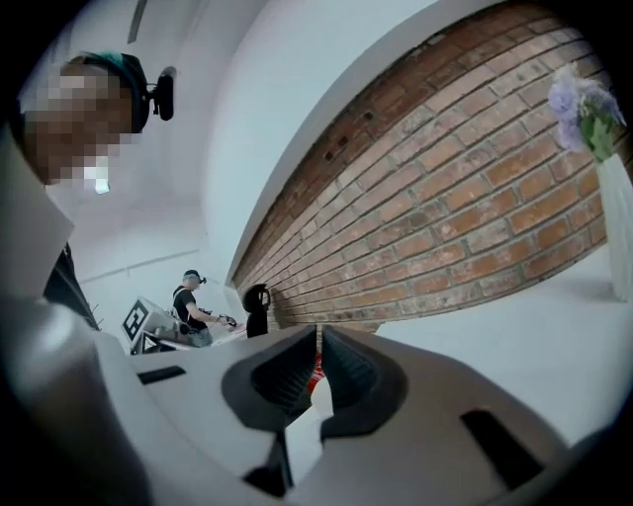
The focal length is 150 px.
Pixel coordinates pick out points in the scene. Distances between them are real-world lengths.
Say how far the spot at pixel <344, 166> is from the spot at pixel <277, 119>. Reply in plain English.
My estimate is 32.2 cm.

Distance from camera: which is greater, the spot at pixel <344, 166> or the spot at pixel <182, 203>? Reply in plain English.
Farther: the spot at pixel <182, 203>

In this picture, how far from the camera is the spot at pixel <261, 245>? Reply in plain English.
Its depth is about 107.5 cm.

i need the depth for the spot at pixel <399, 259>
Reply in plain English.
The camera is 41.9 cm from the spot at pixel <399, 259>.

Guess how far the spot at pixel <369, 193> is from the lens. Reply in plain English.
Roughly 43.8 cm from the viewpoint.

